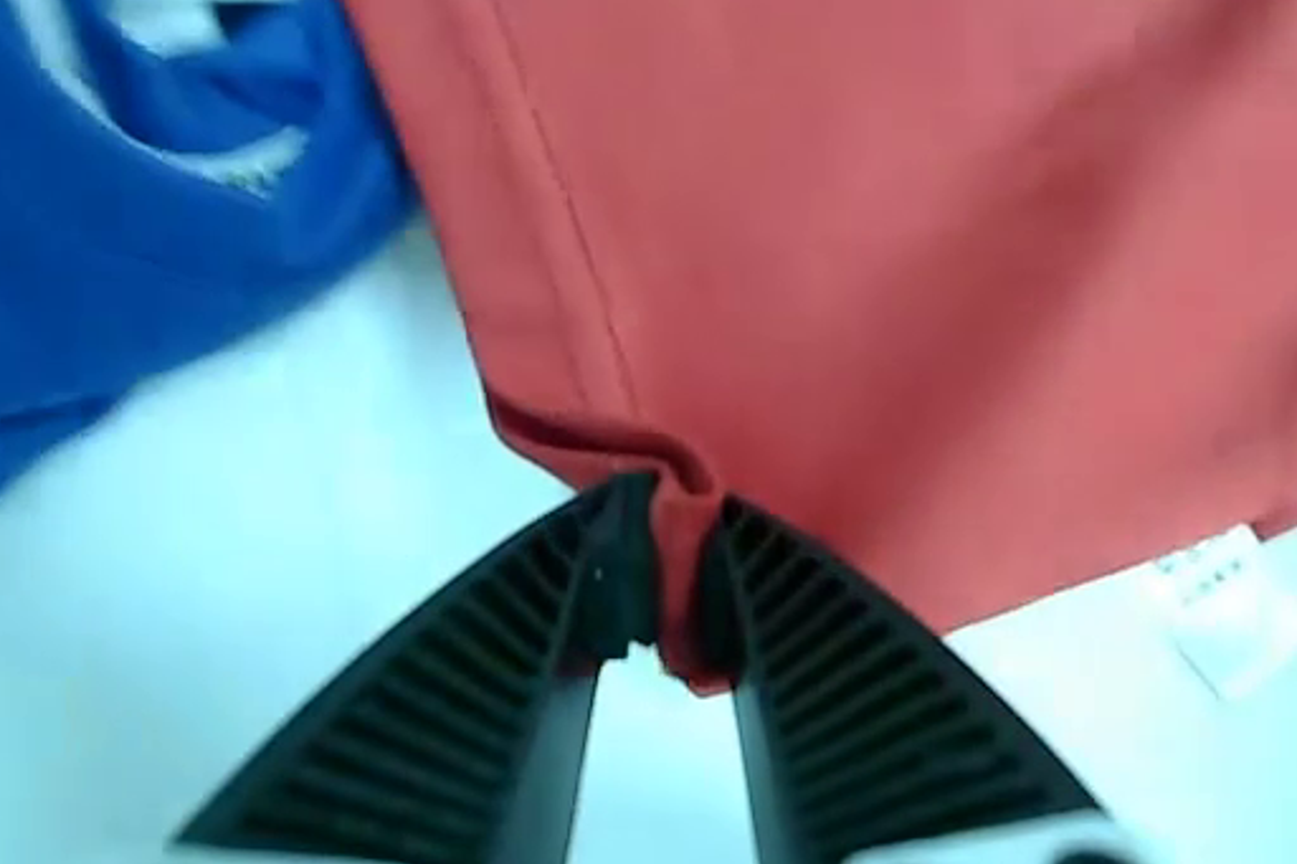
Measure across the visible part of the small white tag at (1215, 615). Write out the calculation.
Actual size ≈ 1.8 cm
Edge pixels: (1178, 645), (1268, 575)
Size in pixels = √((1268 - 1178)² + (645 - 575)²) = 114 px
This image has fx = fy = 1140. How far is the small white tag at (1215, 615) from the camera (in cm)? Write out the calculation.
Distance = focal length × actual size / size in pixels = 1140 × 1.8 / 114 = 18.0 cm
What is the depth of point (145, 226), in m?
0.14
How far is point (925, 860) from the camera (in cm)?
7.8
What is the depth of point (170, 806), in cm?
20.6
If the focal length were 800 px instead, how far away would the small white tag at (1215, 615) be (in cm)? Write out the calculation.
Distance = focal length × actual size / size in pixels = 800 × 1.8 / 114 = 12.6 cm
